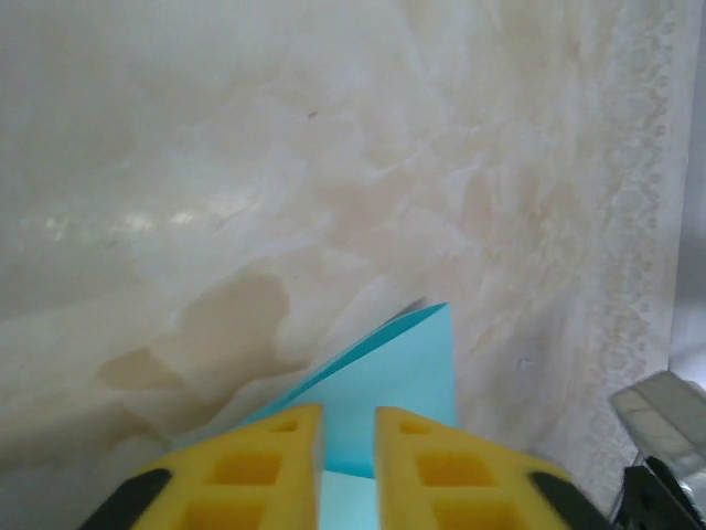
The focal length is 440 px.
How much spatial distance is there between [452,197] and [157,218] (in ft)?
0.317

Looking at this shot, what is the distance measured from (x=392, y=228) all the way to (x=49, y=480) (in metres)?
0.092

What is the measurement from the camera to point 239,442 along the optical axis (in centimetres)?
7.4

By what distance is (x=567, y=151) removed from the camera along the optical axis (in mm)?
213

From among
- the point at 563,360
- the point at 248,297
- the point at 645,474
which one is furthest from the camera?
the point at 563,360

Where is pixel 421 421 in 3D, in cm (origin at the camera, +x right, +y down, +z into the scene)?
(1.5, 2.9, 8.3)

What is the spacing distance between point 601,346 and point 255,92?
30.3 cm

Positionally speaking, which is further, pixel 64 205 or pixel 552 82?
pixel 552 82

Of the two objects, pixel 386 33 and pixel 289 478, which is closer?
pixel 289 478

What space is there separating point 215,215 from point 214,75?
2.6 cm

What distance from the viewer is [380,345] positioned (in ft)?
0.385

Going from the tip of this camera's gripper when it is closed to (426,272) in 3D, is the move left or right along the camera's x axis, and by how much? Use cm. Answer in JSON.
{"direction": "right", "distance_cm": 2.4}

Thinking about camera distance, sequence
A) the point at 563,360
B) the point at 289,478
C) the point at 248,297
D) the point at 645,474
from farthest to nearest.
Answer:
the point at 563,360 → the point at 645,474 → the point at 248,297 → the point at 289,478

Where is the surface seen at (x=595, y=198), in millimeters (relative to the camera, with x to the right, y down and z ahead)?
(147, -41, 254)

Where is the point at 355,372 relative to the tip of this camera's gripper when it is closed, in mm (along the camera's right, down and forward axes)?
(2, -7, 18)

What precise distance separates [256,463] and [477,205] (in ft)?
0.383

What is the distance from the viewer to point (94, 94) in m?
0.067

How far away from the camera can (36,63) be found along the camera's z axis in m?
0.061

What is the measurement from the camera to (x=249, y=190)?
88 mm

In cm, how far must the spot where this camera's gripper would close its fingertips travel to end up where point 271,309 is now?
3.0

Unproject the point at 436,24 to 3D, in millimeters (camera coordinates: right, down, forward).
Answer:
(27, -72, 127)

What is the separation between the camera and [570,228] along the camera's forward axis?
22.8cm

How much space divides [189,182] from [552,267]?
18.9 cm

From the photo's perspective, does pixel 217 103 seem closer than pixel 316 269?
Yes

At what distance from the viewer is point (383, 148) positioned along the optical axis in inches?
4.55

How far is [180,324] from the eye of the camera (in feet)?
0.265

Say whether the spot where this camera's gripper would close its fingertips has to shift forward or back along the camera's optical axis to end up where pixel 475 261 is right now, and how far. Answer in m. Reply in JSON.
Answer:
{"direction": "forward", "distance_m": 0.065}
